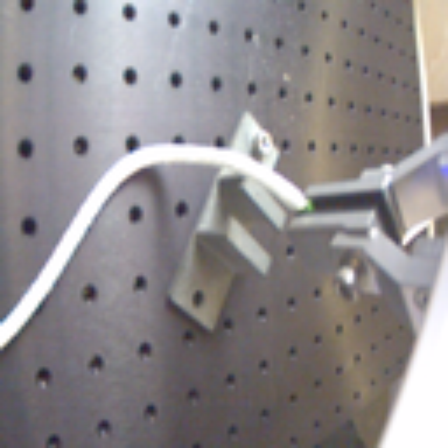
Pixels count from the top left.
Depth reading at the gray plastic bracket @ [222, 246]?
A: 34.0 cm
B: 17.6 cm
B
